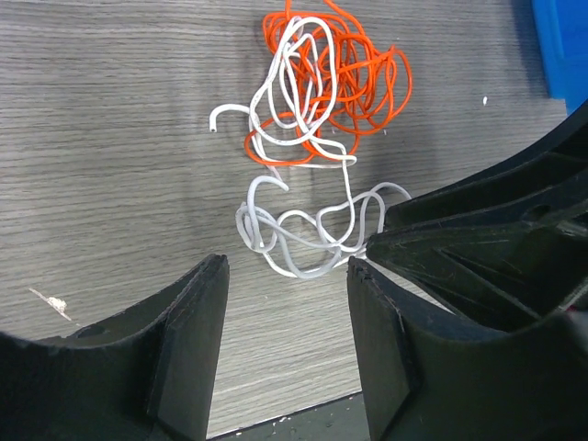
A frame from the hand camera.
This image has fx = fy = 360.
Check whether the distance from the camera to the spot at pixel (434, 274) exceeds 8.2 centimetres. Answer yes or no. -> Yes
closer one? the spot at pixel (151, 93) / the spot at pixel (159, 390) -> The spot at pixel (159, 390)
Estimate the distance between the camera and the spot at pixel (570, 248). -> Approximately 13.0 centimetres
